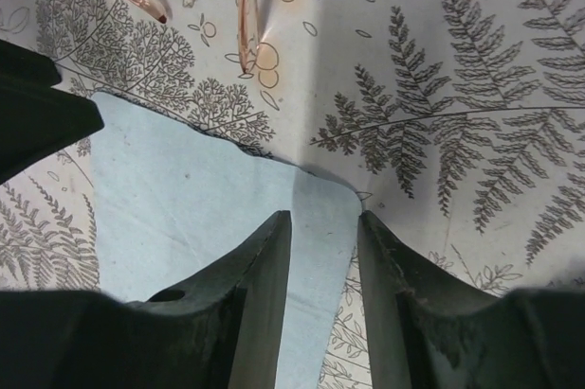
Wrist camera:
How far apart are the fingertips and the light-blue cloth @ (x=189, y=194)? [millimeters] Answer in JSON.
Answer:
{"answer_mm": 70}
